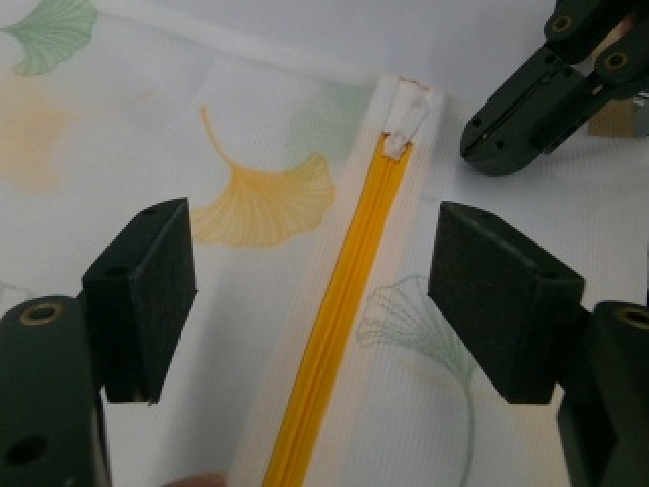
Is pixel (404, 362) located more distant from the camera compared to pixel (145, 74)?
No.

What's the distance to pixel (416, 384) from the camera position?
12.9cm.

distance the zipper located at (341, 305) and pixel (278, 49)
10.8cm.

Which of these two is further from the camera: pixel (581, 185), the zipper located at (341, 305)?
Pixel (581, 185).

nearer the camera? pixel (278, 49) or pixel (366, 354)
Pixel (366, 354).

